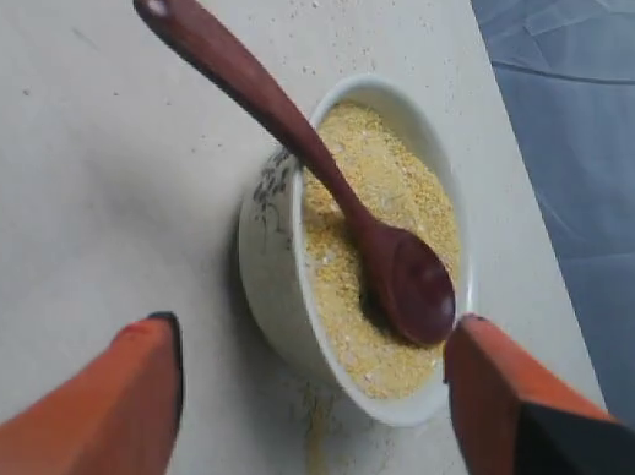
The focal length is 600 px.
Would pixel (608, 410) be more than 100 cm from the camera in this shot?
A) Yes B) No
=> B) No
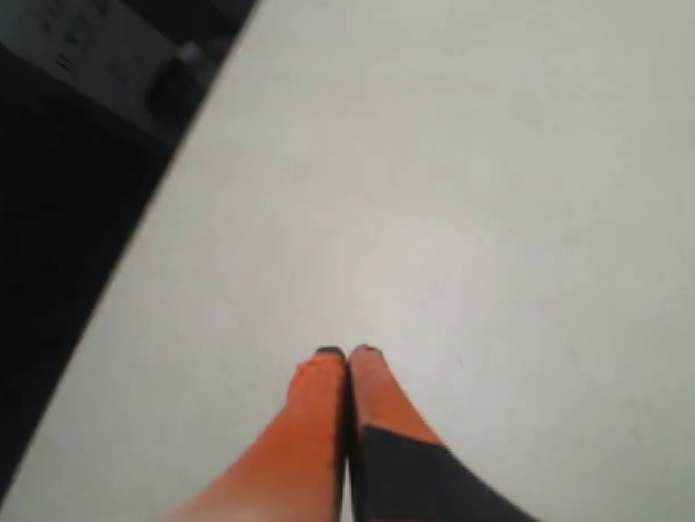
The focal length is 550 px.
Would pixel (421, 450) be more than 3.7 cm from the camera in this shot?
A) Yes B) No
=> A) Yes
